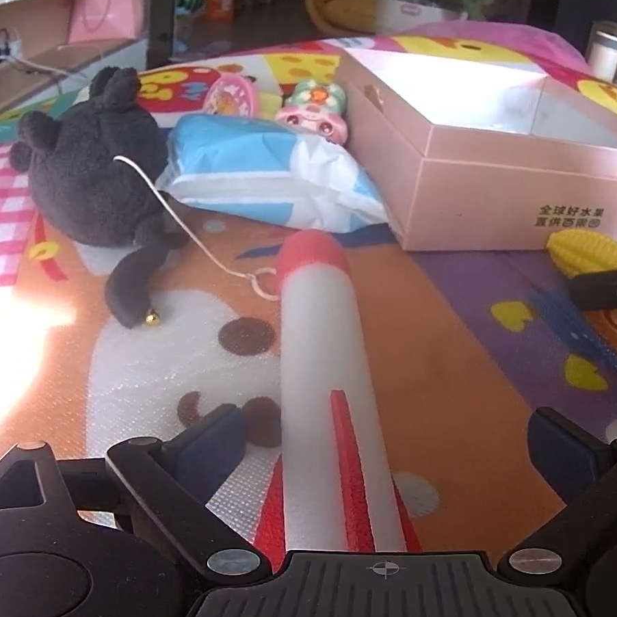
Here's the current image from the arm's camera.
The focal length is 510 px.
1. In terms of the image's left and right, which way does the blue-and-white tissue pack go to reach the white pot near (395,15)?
Right.
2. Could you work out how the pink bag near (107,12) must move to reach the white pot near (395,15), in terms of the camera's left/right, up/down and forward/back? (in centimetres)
Right 121.0 centimetres, down 45.5 centimetres, back 49.6 centimetres.
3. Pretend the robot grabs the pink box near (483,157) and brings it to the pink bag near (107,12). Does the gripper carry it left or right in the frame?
Left.
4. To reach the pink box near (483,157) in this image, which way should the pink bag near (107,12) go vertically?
Down.
